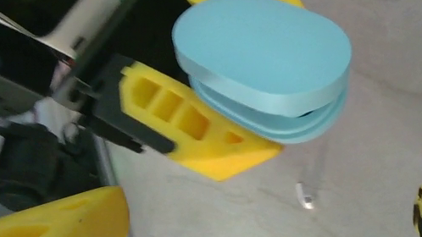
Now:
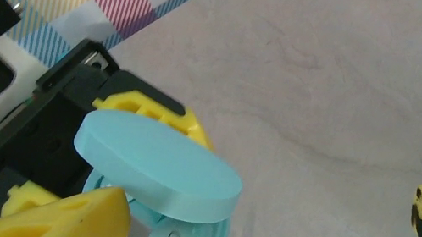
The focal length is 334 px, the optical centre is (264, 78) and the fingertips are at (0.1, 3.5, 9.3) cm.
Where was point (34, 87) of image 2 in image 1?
out of view
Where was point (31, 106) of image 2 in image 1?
[126, 0]
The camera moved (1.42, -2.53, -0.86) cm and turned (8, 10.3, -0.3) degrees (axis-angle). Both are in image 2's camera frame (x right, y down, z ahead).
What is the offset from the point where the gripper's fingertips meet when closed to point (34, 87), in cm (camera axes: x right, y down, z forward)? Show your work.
Match in image 1: out of view, so can't triangulate
Depth by eye ≈ 15.7 cm
Right of the camera ≈ -11.0 cm
Down from the camera ≈ 0.4 cm
From the fingertips = (right, down, depth) − fingertips = (-11.0, 0.4, 15.7) − (0.1, 3.5, 9.3) = (-11.1, -3.1, 6.4) cm
Between the fingers? no
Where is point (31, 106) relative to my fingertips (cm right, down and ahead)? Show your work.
Match in image 1: (126, 0)
Lens distortion: small
Without the rotation = (126, 0) rotated by (-8, -10.3, 0.3) degrees = (54, 42)
Parallax in y = 42 − 106 = -64 px
Pixels from centre = 42 − 78 = -36 px
Depth = (focal length × move down − pixels from centre × move ahead) ÷ parallax = (334 × (-2.53) − (-36) × (-0.86)) ÷ (-64) = (-845.02 − 30.96) ÷ (-64) = -875.98 ÷ (-64) = 13.7 cm
Right of the camera ≈ -9.7 cm
Down from the camera ≈ 1.2 cm
From the fingertips = (right, down, depth) − fingertips = (-9.7, 1.2, 13.7) − (0.1, 3.5, 9.3) = (-9.8, -2.3, 4.4) cm
Between the fingers? no
